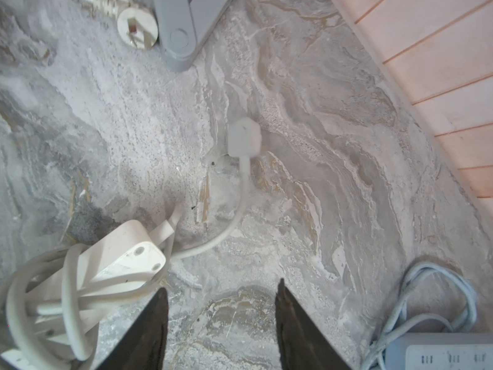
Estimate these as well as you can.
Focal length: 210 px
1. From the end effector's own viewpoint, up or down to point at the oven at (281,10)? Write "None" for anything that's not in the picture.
None
